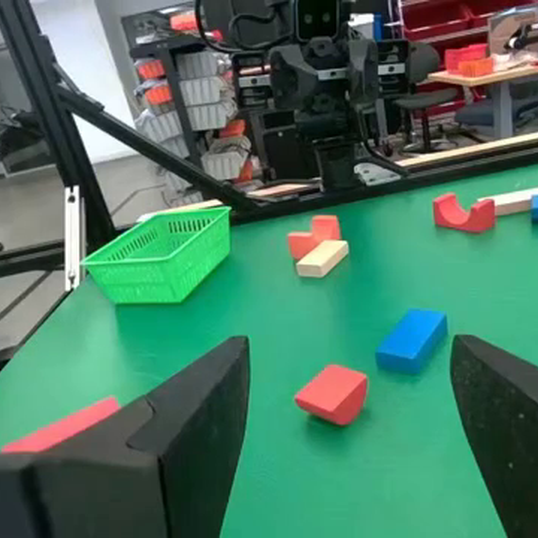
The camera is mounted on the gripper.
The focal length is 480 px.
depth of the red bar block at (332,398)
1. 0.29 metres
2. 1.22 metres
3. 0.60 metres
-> 1
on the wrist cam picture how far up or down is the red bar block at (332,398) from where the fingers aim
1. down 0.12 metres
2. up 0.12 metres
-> 1
